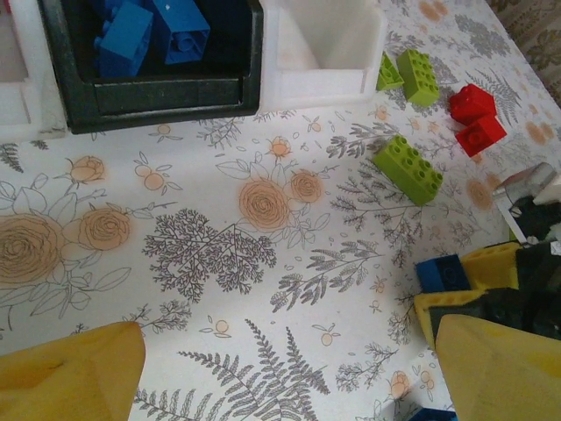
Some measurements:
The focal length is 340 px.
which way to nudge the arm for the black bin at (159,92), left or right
Left, no doubt.
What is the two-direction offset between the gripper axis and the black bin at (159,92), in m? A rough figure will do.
It's 0.08 m to the left and 0.05 m up.
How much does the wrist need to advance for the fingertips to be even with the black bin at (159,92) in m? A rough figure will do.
0.15 m in the pointing direction.
